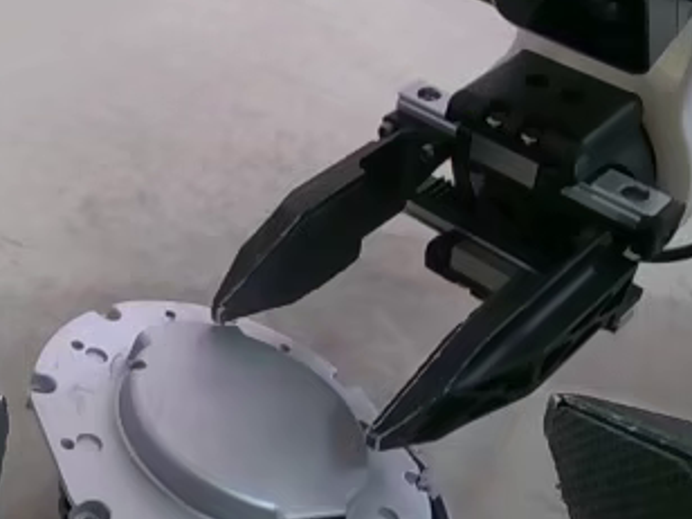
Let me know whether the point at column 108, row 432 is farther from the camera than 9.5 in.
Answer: no
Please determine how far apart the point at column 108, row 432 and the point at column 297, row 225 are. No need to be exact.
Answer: It's about 3 in.
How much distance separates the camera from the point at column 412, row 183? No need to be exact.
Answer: Roughly 10 in from the viewpoint.
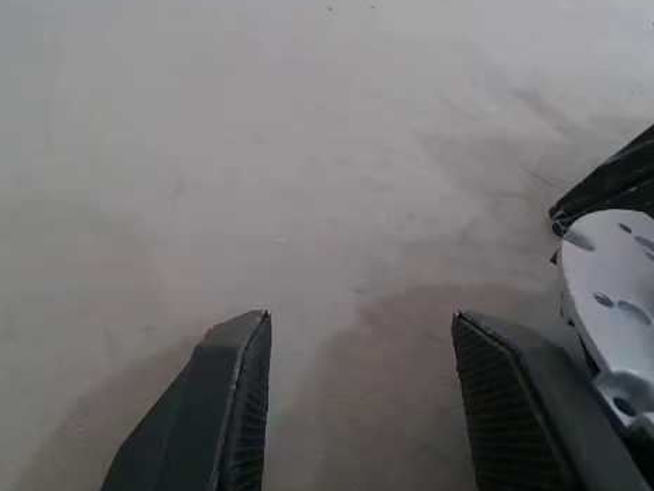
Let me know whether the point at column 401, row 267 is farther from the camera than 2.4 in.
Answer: yes
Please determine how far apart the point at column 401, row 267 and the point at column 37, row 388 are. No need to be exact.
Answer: It's about 3 in.
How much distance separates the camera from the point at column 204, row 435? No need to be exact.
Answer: Roughly 3 in from the viewpoint.
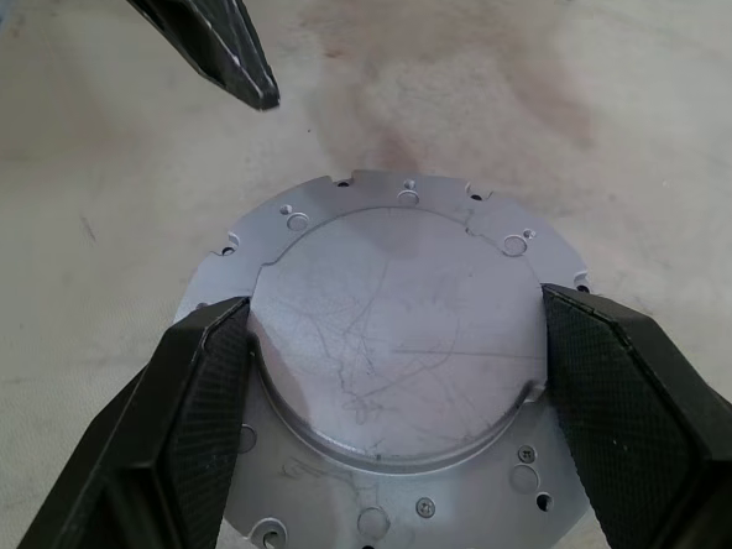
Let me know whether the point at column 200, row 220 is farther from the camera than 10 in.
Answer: no
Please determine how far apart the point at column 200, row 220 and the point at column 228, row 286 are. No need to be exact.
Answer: It's about 2 in.
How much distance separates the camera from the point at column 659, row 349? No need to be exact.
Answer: Roughly 3 in from the viewpoint.
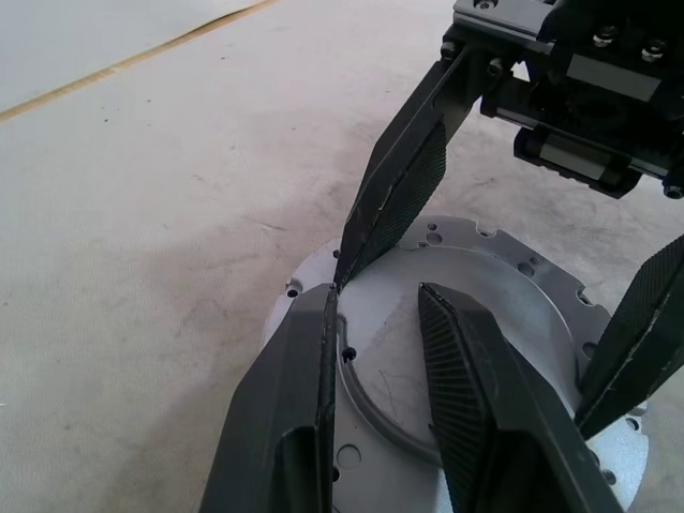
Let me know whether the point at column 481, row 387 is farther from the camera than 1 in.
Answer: yes
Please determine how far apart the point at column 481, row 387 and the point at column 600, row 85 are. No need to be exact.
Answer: It's about 3 in.
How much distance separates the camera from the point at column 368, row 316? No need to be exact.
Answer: Roughly 4 in from the viewpoint.
